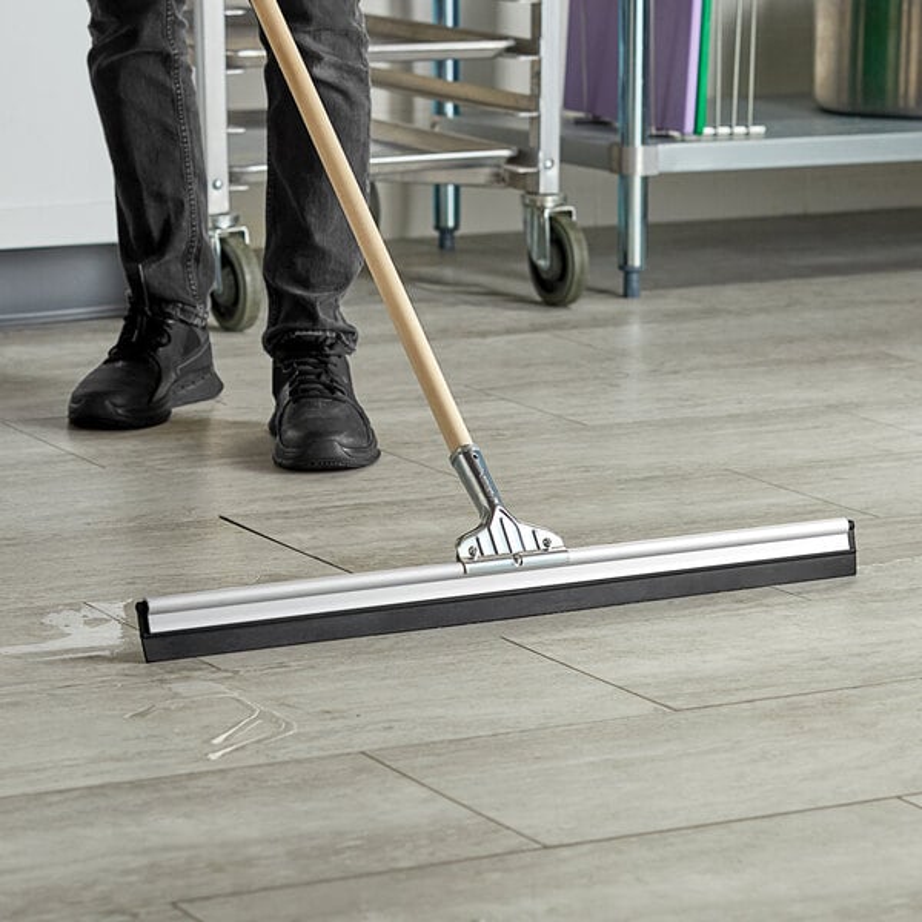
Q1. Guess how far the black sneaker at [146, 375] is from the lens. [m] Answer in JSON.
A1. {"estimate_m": 4.15}

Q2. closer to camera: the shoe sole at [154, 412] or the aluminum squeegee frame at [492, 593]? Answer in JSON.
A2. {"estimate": "aluminum squeegee frame"}

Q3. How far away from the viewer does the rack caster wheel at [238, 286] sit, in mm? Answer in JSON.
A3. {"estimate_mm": 4885}

